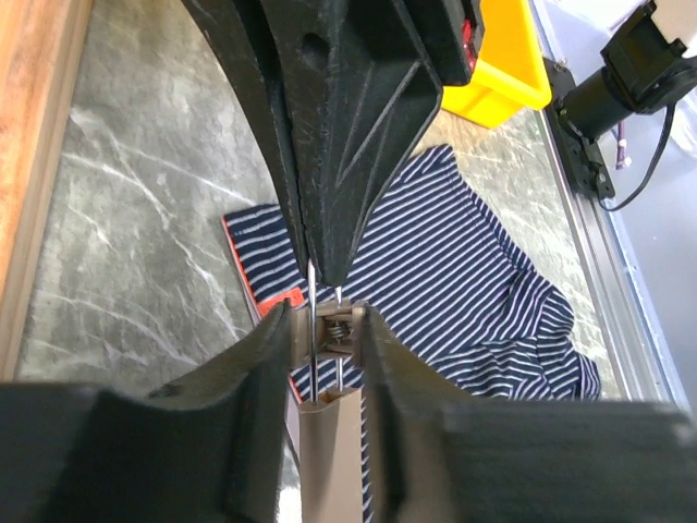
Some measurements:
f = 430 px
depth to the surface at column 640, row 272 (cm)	46.5
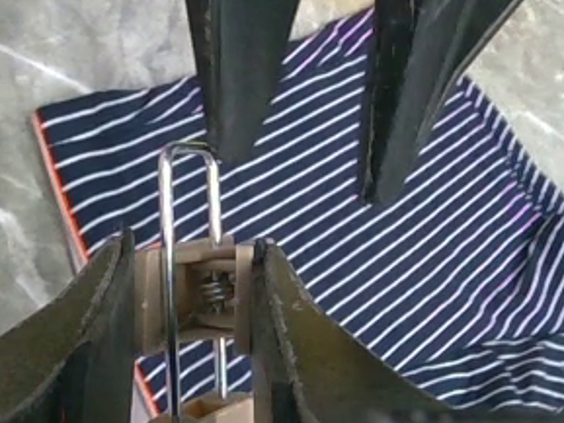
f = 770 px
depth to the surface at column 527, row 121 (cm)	41.3
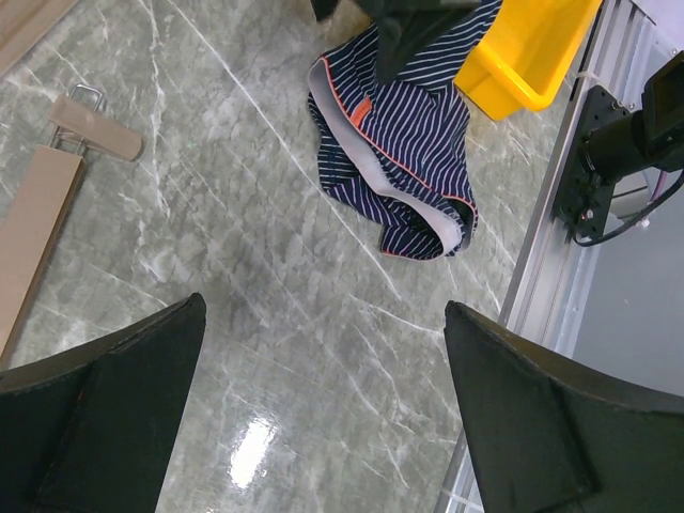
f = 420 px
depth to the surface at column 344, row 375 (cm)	33.7
